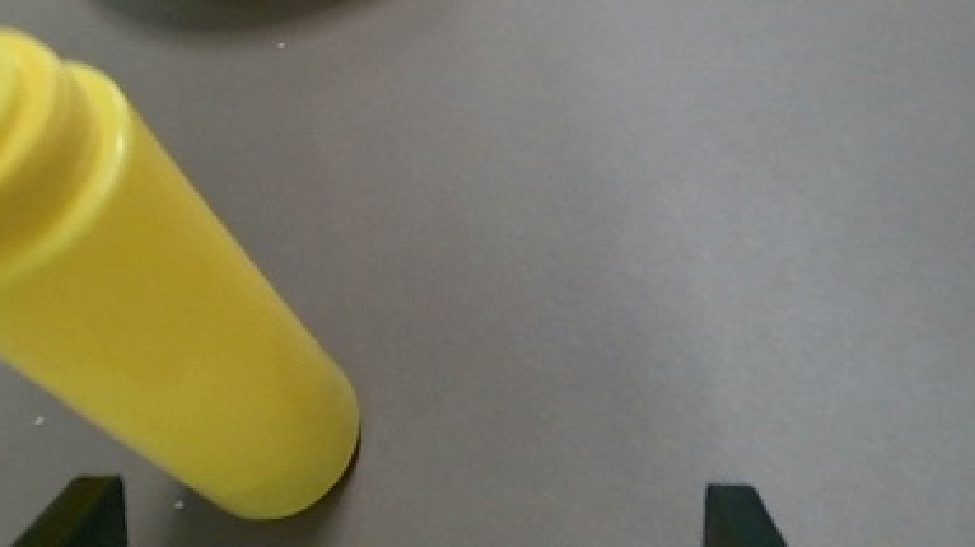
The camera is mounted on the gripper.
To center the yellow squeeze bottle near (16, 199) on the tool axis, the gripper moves 6.1 centimeters left and 5.3 centimeters up.
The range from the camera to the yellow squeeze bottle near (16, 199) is 14.8 centimeters.
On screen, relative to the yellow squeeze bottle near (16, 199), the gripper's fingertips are lower.
